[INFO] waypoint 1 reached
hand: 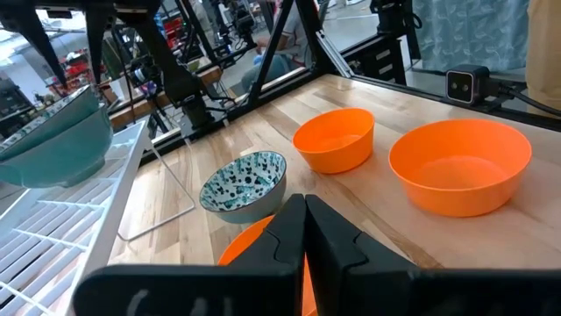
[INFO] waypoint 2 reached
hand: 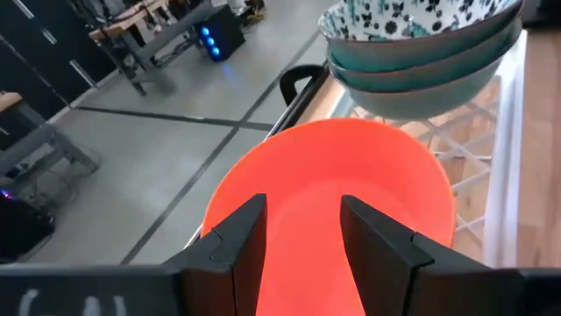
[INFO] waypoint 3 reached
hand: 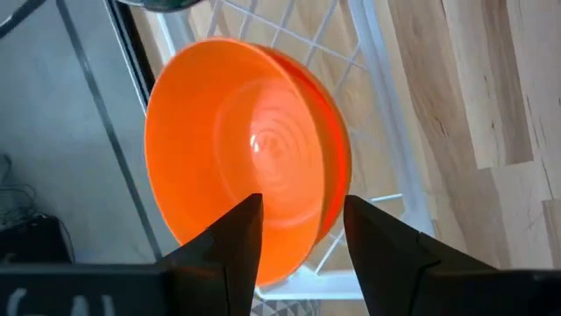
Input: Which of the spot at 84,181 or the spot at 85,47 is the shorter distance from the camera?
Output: The spot at 85,47.
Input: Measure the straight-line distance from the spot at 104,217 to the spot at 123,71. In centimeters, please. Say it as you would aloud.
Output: One hundred five centimetres.
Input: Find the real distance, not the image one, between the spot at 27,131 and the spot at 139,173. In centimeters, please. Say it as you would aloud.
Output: One hundred eleven centimetres.
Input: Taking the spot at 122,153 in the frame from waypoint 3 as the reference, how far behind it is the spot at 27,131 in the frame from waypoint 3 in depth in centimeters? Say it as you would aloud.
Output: Thirty-four centimetres.
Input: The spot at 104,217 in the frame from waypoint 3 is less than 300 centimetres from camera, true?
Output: Yes.
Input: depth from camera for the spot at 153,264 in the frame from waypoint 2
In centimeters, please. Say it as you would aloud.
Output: One hundred sixty centimetres.
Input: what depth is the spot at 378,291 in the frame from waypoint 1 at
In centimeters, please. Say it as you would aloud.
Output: Five centimetres.
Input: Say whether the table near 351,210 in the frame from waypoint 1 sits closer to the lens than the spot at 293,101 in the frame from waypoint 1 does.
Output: Yes.
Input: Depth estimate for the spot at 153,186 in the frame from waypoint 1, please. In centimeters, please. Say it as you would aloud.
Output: Fifty-nine centimetres.
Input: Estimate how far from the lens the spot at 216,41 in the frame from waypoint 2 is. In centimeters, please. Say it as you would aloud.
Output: Three hundred thirty-nine centimetres.
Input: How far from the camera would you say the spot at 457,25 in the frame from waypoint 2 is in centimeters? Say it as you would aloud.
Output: Twenty-one centimetres.
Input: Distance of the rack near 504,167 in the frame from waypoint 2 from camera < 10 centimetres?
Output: No.
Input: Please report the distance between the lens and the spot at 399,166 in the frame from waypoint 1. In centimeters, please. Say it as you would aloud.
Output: Thirty-two centimetres.
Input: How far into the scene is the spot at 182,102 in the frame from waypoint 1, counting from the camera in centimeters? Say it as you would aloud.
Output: Sixty-nine centimetres.
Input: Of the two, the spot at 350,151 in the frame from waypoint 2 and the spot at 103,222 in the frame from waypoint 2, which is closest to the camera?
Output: The spot at 350,151 in the frame from waypoint 2.
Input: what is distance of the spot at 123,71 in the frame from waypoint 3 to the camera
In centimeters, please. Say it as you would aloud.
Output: One hundred fifty-seven centimetres.
